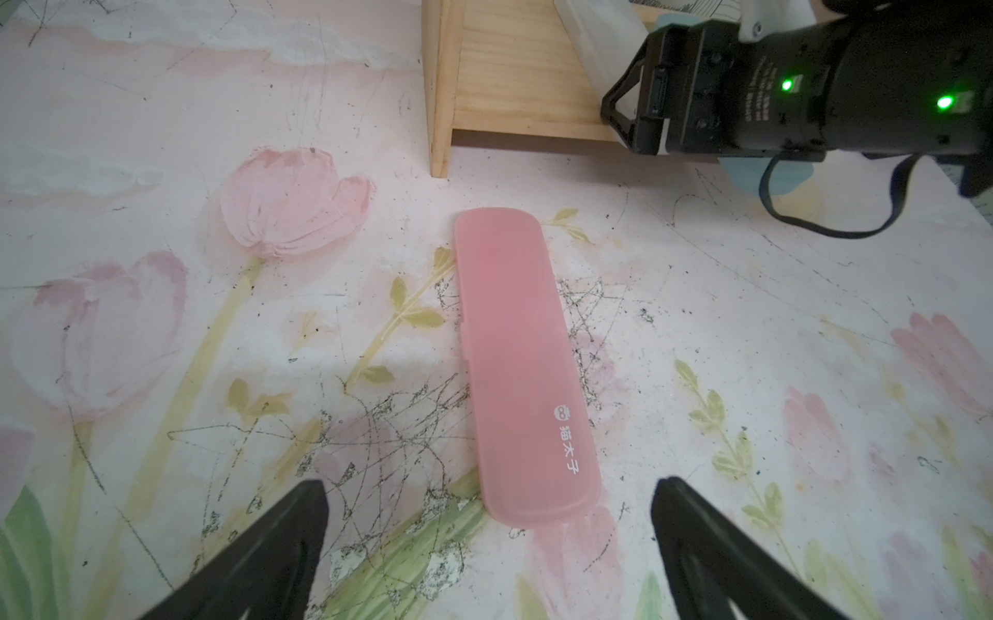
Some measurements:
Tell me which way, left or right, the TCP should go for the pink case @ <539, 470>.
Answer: right
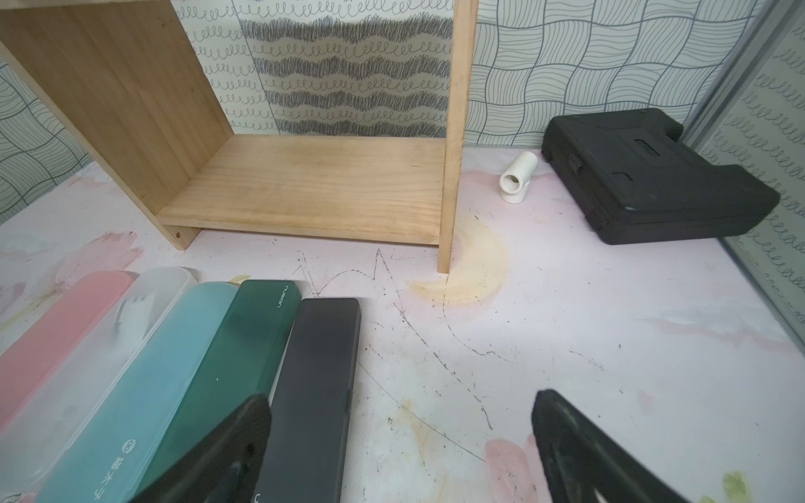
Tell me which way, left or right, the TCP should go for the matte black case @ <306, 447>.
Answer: left
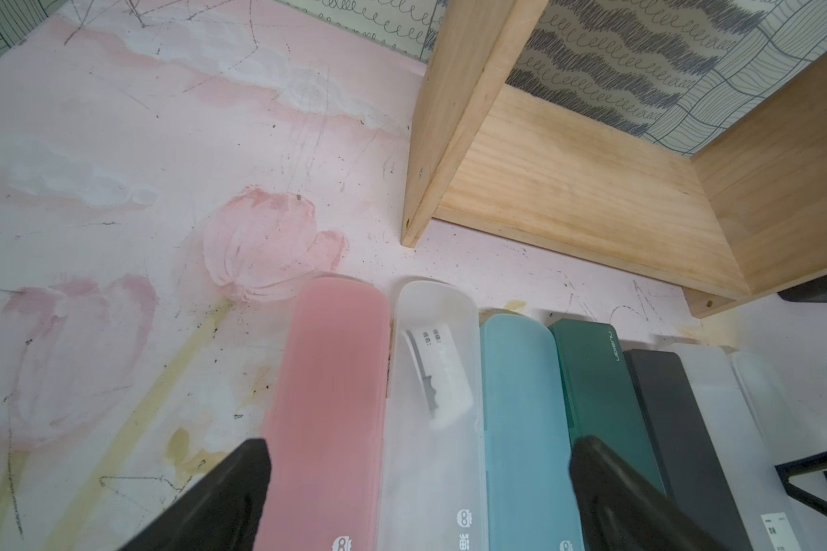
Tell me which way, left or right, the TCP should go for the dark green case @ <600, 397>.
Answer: right
